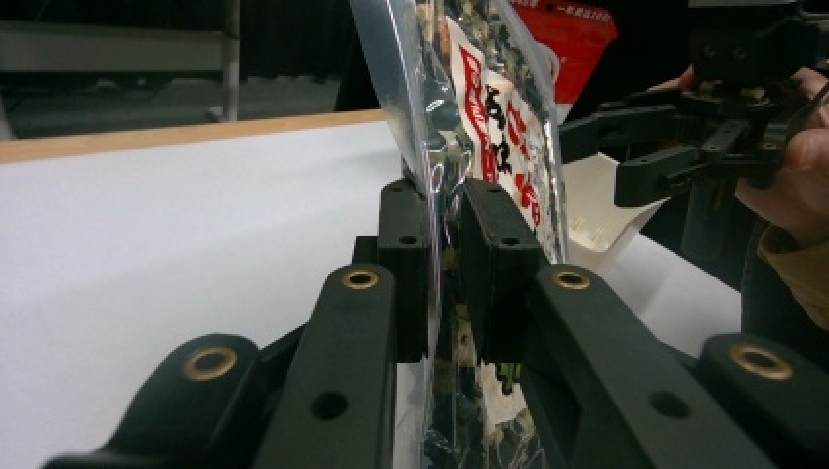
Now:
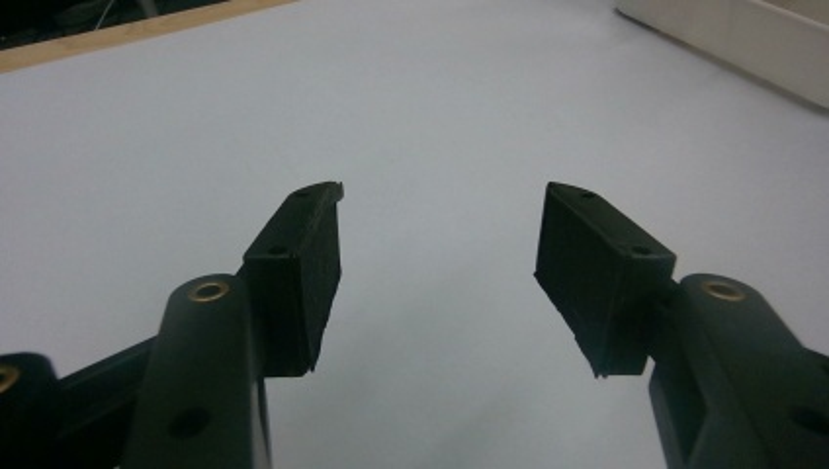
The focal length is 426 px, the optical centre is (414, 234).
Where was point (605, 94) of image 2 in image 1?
hidden
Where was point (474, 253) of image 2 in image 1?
hidden
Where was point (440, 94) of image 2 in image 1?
[240, 255]
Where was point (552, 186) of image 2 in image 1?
on the gripper
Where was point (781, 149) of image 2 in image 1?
hidden
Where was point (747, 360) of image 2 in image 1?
on the gripper
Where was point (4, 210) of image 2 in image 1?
out of view
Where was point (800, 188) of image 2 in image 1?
hidden
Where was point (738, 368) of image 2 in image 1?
on the gripper
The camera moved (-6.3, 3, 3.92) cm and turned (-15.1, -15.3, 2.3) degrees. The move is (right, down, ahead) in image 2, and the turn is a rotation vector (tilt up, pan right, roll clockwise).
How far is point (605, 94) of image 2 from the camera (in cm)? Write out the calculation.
Match in image 1: hidden, so can't triangulate
Depth by eye ~ 31.5 cm
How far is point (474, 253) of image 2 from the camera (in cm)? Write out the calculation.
Match in image 1: hidden, so can't triangulate
Depth by eye ~ 21.3 cm
